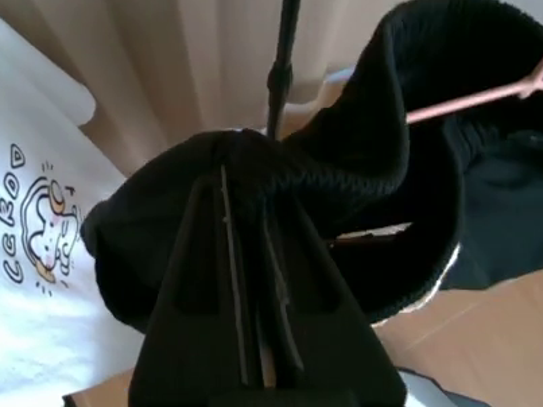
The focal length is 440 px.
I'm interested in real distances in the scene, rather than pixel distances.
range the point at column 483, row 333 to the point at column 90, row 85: 4.1 feet.
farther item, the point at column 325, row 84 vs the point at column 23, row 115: The point at column 325, row 84.
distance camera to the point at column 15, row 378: 1.4 feet.
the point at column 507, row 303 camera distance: 4.5 feet.
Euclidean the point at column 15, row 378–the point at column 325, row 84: 3.8 feet.
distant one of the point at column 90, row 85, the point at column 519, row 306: The point at column 519, row 306.
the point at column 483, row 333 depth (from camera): 4.4 feet.
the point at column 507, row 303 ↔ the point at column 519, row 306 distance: 0.1 feet.
